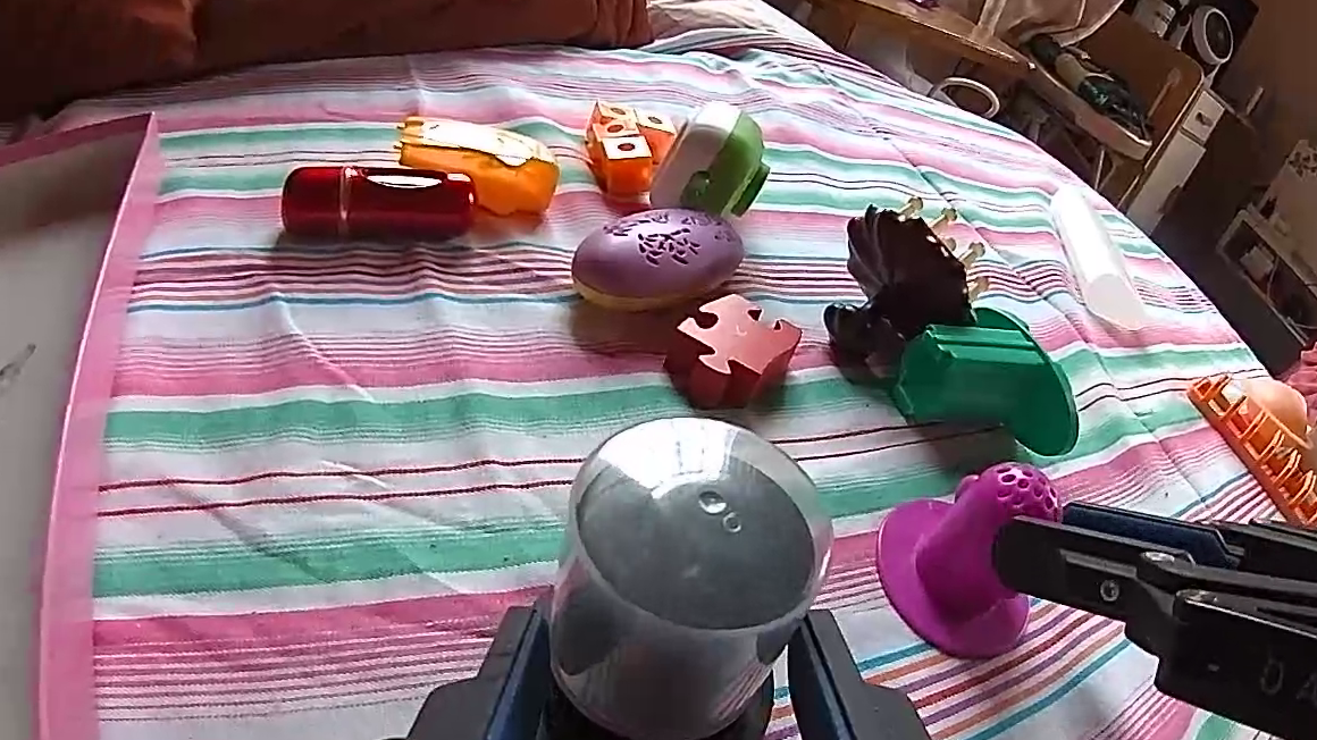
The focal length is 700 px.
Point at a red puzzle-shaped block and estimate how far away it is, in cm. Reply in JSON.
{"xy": [724, 353], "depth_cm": 22.0}
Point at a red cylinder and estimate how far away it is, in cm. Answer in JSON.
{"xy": [320, 200], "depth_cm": 21.2}
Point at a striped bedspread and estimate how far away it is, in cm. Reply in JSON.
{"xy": [345, 445], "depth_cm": 17.2}
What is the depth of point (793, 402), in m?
0.24
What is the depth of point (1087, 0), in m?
1.23
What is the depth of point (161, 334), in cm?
17.4
